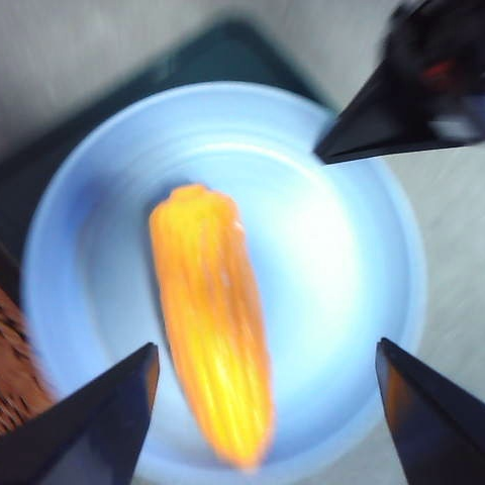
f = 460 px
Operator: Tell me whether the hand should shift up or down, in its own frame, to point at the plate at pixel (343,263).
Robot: down
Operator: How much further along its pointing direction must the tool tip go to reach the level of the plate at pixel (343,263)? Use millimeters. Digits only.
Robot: 186
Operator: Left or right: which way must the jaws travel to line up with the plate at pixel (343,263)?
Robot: right
